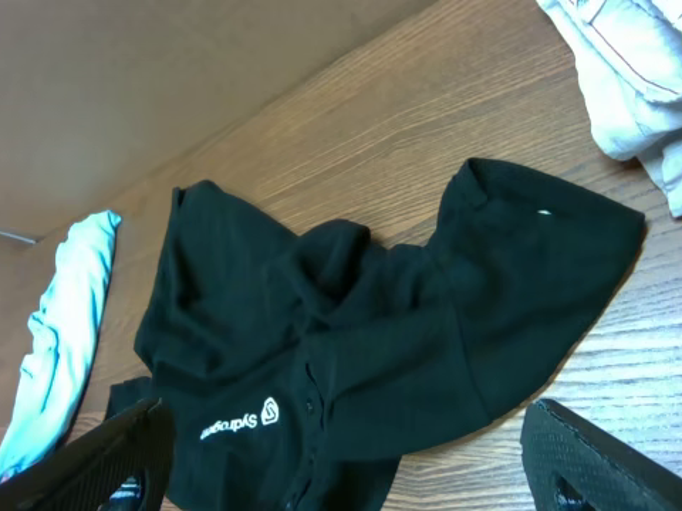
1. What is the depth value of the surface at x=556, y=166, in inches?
It's roughly 13.1in from the lens.
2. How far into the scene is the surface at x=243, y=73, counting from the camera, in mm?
It's 572mm away.
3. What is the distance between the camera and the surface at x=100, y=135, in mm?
The surface at x=100, y=135 sits about 663mm away.
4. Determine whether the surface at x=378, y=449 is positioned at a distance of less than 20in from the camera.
Yes.
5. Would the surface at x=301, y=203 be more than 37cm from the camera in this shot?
Yes.
